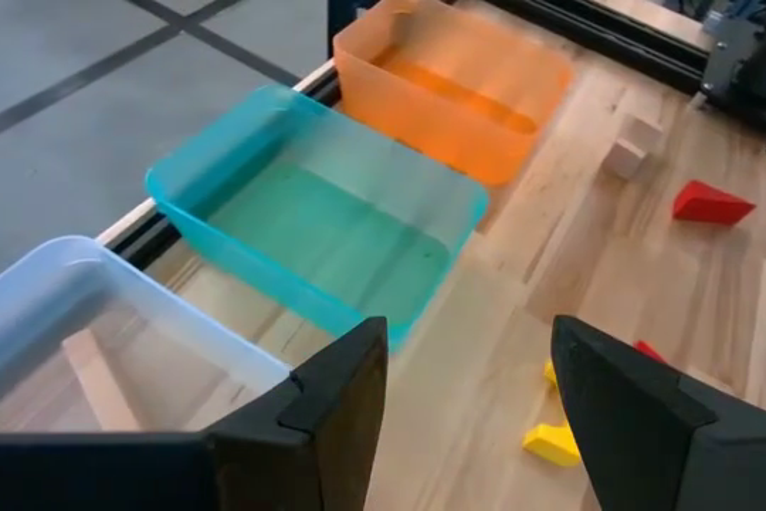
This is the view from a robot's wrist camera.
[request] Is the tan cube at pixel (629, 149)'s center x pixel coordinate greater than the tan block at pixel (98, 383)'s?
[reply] yes
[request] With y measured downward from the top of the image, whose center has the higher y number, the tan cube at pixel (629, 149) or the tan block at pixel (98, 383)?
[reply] the tan block
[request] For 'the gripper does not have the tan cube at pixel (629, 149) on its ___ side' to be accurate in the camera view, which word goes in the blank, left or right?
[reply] left
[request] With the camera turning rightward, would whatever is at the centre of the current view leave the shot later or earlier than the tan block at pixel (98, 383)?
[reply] later
